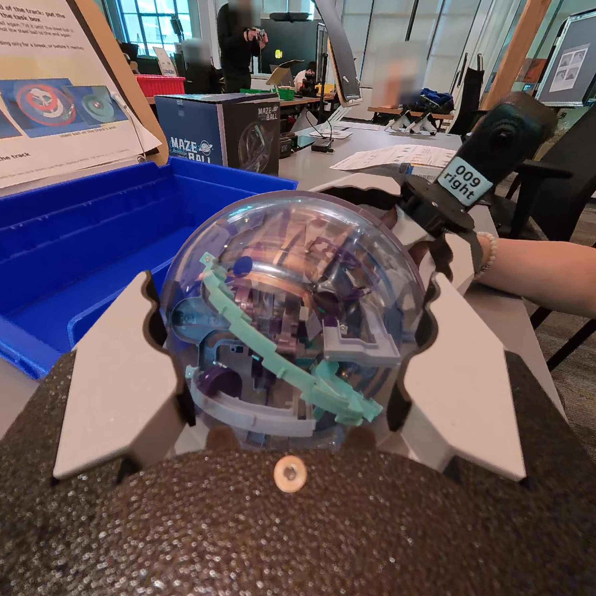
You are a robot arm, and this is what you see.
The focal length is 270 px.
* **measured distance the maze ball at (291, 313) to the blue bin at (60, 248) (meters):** 0.32
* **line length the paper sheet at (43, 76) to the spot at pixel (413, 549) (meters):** 0.48
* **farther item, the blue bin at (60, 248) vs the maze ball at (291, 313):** blue bin
